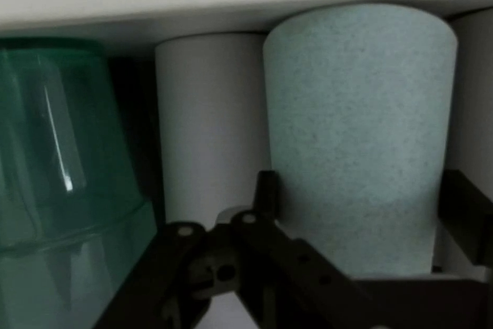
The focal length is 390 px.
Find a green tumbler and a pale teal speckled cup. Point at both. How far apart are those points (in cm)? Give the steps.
Green tumbler: pixel (51, 228), depth ≈ 15.8 cm
Pale teal speckled cup: pixel (361, 58), depth ≈ 12.8 cm
Offset in the image plane ≈ 13.6 cm
Depth offset = 15.8 - 12.8 = 3.0 cm
Straight-line distance = sqrt(offset in the image plane^2 + depth offset^2) = sqrt(13.6^2 + 3.0^2) = 13.9 cm
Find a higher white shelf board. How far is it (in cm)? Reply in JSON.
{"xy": [131, 1], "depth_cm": 12.8}
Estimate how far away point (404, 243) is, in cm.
14.0
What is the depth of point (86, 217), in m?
0.166
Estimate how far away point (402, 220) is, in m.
0.138
